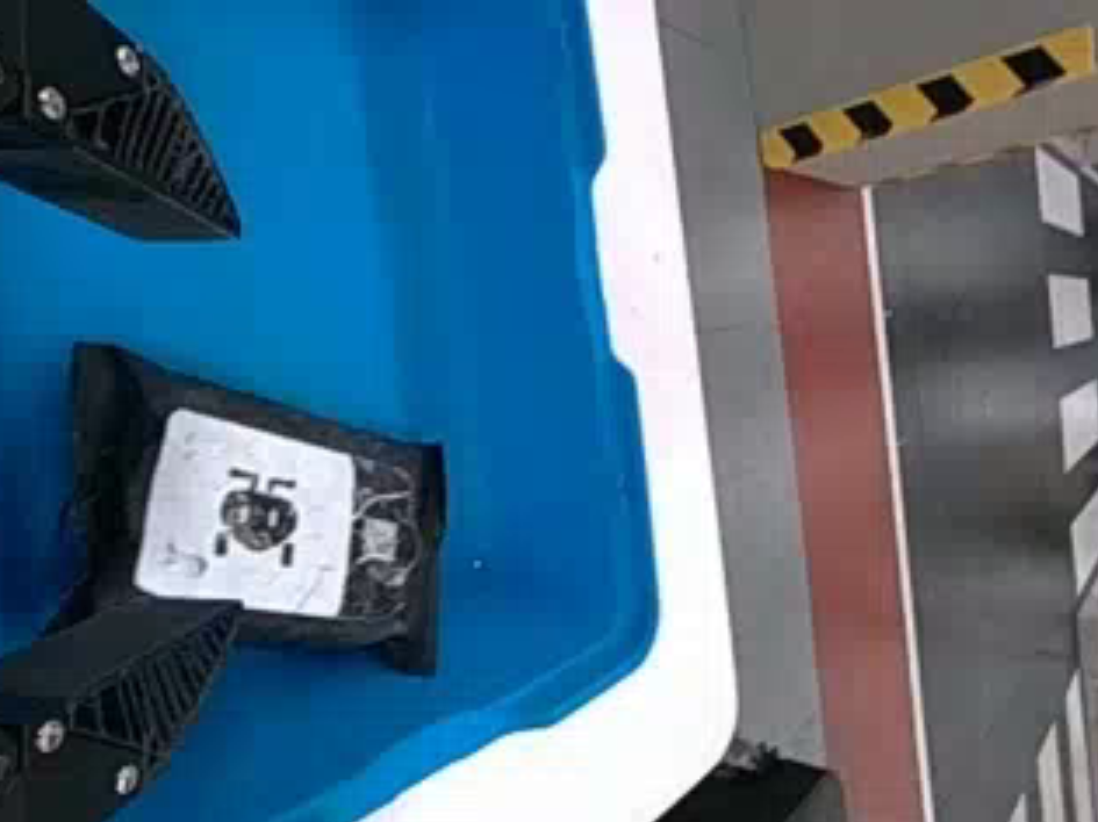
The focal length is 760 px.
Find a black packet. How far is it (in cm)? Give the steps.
Location: (259, 506)
Endpoints: (77, 485), (440, 533)
Size in pixels = √((440 − 77)² + (533 − 485)²) = 366 px
Physical size ≈ 12.3 cm
Distance from the camera = focal length × physical size / size in pixels = 760 × 12.3 / 366 = 25.5 cm
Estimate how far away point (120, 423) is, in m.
0.217
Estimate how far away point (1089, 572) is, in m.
5.865
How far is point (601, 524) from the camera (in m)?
0.309
